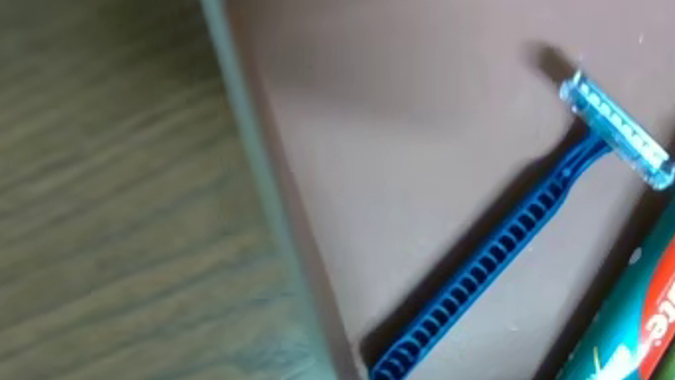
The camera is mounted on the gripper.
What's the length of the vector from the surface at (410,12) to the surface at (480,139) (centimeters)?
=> about 4.5 cm
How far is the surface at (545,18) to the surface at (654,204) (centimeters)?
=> about 7.0 cm
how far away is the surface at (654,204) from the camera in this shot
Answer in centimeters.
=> about 20.8 cm
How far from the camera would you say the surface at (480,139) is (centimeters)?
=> about 20.5 cm
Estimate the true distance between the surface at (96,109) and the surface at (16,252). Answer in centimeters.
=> about 5.2 cm
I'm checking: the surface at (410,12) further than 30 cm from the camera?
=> no
